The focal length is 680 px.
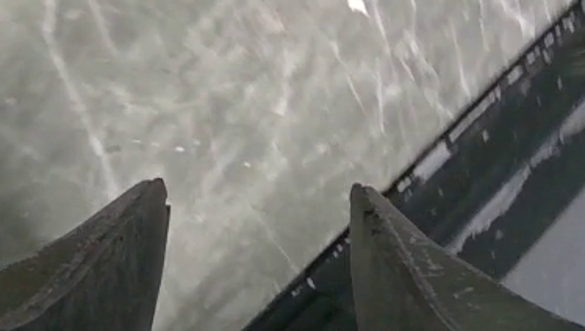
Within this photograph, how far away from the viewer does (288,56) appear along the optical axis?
424 millimetres

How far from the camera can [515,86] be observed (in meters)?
0.496

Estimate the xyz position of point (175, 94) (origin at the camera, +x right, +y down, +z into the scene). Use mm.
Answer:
(-70, -43, 401)

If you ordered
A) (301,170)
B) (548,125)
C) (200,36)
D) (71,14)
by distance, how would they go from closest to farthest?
(71,14) < (200,36) < (301,170) < (548,125)

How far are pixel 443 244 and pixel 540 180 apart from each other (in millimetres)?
95

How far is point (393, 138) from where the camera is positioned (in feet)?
1.520

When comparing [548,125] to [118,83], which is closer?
[118,83]

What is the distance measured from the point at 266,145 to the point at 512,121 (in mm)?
192

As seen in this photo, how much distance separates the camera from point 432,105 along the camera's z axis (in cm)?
47.2

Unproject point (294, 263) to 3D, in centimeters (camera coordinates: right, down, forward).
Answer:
(0.1, 6.4, 45.1)

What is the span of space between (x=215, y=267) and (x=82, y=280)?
0.341 metres

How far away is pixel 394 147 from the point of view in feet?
1.527

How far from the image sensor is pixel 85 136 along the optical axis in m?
0.385

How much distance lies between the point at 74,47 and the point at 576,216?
0.395 m

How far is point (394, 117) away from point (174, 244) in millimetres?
170

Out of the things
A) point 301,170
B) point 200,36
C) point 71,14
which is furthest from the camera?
point 301,170

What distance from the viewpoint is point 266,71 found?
42.0 centimetres

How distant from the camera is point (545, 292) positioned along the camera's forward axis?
0.534 meters

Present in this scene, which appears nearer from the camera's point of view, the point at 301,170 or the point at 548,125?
the point at 301,170

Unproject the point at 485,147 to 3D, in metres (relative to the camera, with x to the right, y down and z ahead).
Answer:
(0.140, -0.014, 0.492)

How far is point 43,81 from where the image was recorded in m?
0.370

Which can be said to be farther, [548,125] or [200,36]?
[548,125]

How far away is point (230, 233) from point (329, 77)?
4.66 inches
